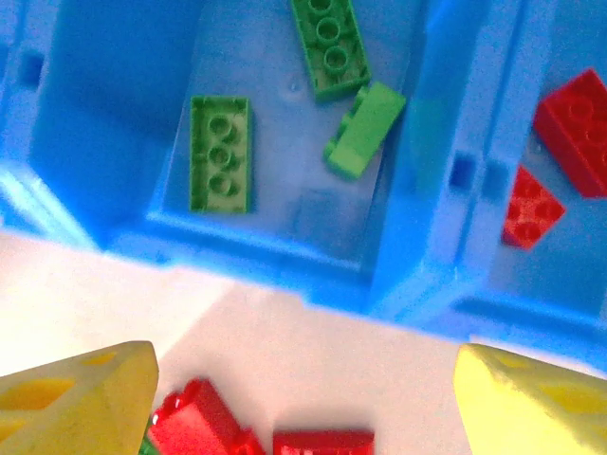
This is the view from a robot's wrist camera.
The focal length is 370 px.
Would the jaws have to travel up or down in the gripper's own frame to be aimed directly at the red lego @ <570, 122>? up
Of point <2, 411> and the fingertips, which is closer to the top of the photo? the fingertips
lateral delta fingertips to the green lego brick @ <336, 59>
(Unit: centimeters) 1.6cm to the right
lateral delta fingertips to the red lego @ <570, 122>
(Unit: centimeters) 14.4cm to the right
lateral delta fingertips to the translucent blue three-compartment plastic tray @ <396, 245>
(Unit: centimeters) 3.7cm to the right
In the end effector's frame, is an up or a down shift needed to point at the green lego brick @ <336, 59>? up
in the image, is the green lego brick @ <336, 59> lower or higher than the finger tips higher
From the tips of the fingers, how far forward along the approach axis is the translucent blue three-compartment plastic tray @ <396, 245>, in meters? 0.063m
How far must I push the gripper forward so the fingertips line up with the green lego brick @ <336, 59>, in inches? 6.1in
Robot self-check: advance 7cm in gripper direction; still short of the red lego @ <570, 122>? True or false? true
